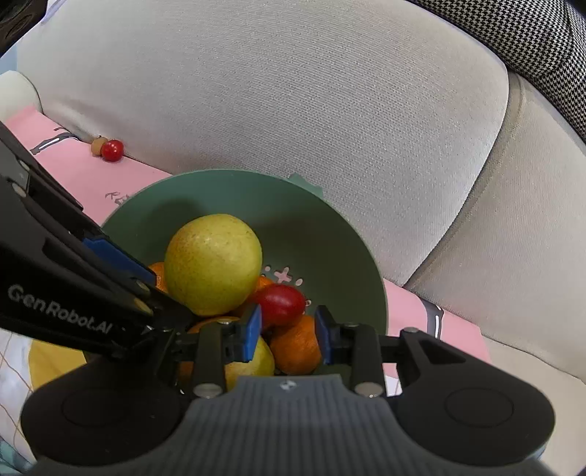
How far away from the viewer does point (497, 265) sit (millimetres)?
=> 251 millimetres
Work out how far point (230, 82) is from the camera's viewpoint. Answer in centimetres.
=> 23.1 centimetres
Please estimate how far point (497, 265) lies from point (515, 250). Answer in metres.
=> 0.028 metres
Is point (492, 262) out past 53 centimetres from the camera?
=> no
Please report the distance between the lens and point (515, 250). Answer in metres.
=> 0.237 metres
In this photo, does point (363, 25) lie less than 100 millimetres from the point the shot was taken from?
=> no
